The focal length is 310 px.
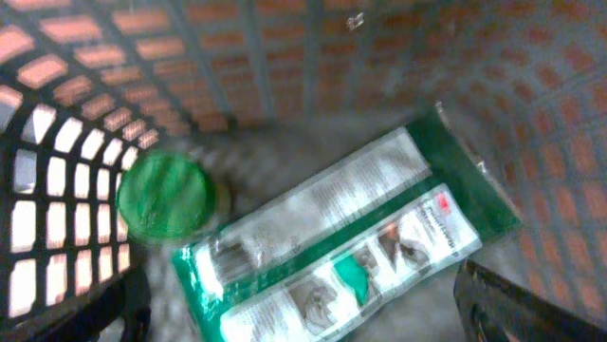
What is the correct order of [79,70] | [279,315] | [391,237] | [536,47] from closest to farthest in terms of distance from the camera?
1. [79,70]
2. [536,47]
3. [279,315]
4. [391,237]

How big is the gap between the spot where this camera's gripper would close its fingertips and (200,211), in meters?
0.154

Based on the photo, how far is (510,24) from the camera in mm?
205

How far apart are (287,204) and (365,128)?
0.363ft

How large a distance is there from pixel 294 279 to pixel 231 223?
7.9cm

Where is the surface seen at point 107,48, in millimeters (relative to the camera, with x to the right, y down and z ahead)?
(-113, -71, 176)

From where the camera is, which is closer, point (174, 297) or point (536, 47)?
point (536, 47)

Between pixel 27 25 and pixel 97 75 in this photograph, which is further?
pixel 97 75

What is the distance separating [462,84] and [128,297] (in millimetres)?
292

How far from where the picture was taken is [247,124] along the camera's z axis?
296 millimetres

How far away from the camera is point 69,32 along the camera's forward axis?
0.526 feet

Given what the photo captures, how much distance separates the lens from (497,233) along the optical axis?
0.962 ft

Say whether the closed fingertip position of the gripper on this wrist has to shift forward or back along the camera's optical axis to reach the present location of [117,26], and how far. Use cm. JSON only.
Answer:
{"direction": "forward", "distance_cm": 6.5}

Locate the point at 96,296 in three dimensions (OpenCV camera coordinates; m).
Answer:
(-0.049, 0.029, 0.071)

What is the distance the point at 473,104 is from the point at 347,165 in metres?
0.134

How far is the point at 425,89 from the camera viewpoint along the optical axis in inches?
10.94

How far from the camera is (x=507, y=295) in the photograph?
7.3 centimetres

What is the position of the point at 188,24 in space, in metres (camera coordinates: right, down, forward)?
(-0.063, -0.080, 0.167)

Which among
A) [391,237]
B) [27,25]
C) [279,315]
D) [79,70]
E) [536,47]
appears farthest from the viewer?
[391,237]

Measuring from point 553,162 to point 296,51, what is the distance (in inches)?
8.81

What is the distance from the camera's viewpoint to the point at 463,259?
295 mm

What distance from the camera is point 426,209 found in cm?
29.4

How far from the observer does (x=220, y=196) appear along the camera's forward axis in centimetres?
26.6

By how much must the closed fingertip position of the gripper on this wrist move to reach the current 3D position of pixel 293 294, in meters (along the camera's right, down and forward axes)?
(-0.009, 0.075, 0.175)

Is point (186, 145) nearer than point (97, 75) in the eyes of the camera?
No

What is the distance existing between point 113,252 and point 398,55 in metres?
0.284

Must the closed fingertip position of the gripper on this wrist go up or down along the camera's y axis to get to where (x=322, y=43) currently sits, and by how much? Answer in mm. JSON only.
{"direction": "up", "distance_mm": 117}
